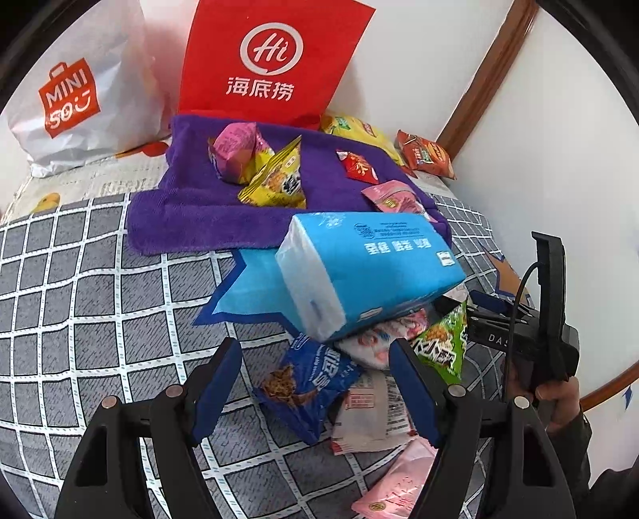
Prompt: Okay, the spot at pixel (x=247, y=329) versus the spot at pixel (x=300, y=69): which one's closer to the camera?
Response: spot at pixel (x=247, y=329)

Prompt: What's the camera's distance to the spot at pixel (x=178, y=392)? (Unit: inches)
Response: 2.6

Prompt: The spot at pixel (x=395, y=426) nearer to the lens than the spot at pixel (x=494, y=353)? Answer yes or no.
Response: Yes

Prompt: What's the distance from my viewpoint to the spot at pixel (x=363, y=415)? (Unit: inches)
Response: 5.5

Prompt: Straight-line distance, the spot at pixel (x=363, y=415) to the spot at pixel (x=300, y=69)? (Unit: inches)
Response: 15.7

Prompt: Report the depth value at the spot at pixel (x=358, y=369). (Unit: inches)
Response: 6.0

